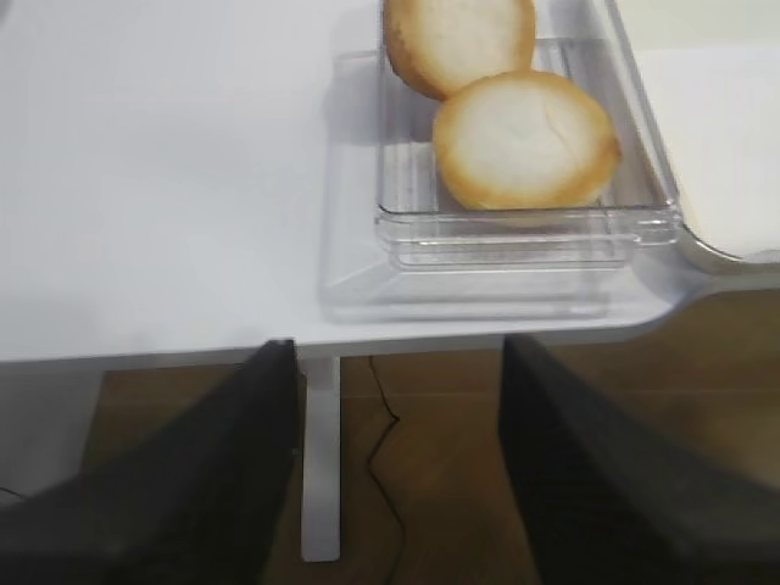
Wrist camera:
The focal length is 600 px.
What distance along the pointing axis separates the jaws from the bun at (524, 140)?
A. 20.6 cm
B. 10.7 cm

A. 20.6 cm

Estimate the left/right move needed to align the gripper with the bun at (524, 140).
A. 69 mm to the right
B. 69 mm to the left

A. 69 mm to the right

